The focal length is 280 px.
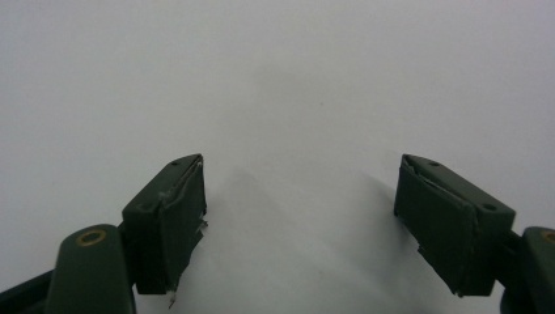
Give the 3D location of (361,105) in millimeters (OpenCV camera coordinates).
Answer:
(39, -24, 129)

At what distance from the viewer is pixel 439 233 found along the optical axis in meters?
0.070

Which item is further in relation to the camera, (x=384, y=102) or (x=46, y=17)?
(x=46, y=17)

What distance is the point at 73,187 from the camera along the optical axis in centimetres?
11.0

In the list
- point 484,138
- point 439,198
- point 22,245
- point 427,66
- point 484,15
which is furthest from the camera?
point 484,15

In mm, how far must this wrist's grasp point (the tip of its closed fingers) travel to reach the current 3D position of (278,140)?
19

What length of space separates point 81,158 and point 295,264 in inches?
3.76

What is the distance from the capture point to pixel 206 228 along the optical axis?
0.101 meters

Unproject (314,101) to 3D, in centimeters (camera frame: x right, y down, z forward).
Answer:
(1.8, -2.6, 13.0)

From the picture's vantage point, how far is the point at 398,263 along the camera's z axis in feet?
0.313

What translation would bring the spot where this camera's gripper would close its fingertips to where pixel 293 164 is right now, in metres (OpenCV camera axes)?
(-0.002, -0.006, 0.002)

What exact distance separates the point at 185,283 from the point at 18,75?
137mm

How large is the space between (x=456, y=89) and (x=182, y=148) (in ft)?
0.423

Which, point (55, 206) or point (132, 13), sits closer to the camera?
point (55, 206)

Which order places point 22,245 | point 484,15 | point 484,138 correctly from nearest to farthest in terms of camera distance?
point 22,245 → point 484,138 → point 484,15

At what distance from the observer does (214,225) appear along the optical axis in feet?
0.334

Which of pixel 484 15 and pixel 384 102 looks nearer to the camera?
pixel 384 102

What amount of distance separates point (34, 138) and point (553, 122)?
227 mm

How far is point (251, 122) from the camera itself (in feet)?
0.407

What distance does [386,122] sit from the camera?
0.124 metres

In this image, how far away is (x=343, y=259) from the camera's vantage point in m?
0.096

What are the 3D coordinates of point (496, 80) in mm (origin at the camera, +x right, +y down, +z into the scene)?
(108, -38, 138)

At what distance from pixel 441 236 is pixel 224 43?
0.433 ft

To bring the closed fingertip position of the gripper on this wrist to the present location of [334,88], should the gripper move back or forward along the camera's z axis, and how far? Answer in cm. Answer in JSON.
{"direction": "forward", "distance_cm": 2.2}

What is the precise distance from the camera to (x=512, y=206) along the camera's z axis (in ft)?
0.345

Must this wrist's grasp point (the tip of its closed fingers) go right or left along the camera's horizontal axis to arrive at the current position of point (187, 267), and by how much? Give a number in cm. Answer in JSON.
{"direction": "left", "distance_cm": 3.9}

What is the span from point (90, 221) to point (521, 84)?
19.8cm
